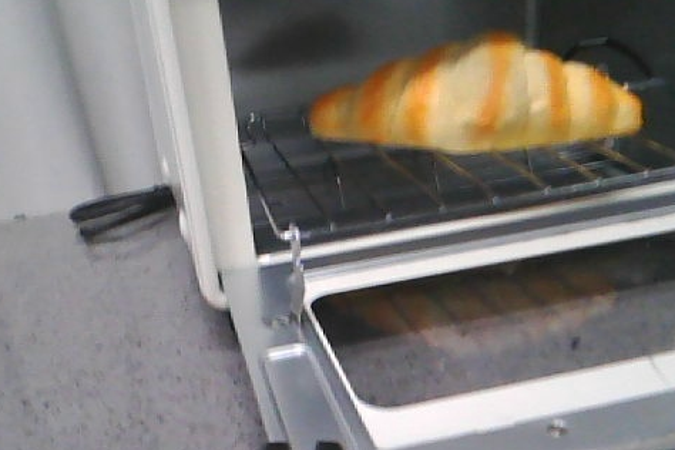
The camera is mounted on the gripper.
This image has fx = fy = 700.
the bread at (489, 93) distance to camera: 31 cm.
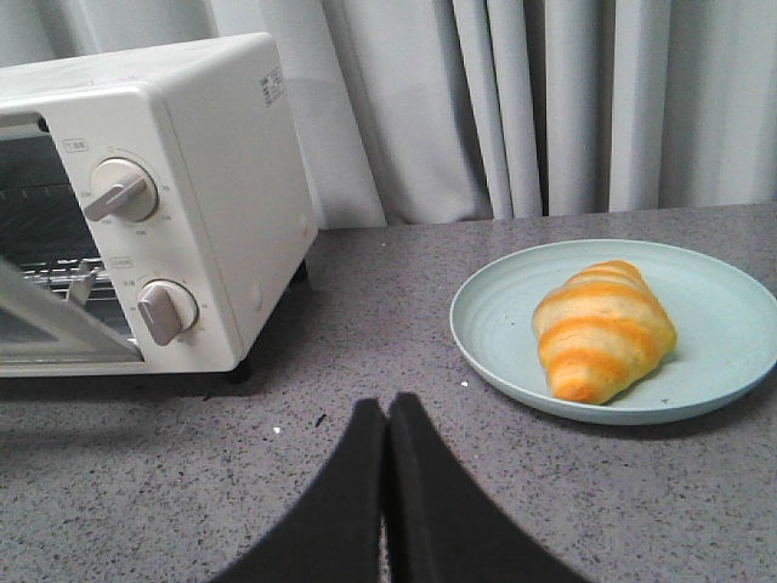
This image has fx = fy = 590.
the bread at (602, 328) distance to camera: 35 cm.
